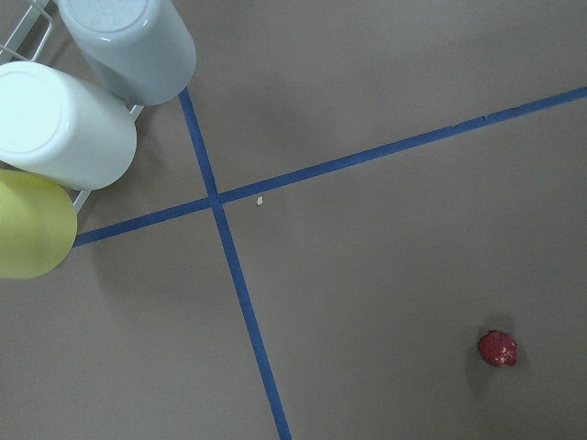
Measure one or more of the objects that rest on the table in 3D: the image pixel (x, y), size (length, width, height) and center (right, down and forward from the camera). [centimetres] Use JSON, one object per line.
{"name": "red berry", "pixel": [497, 348], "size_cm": [2.9, 2.8, 2.4], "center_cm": [18.0, 11.4, 38.1]}

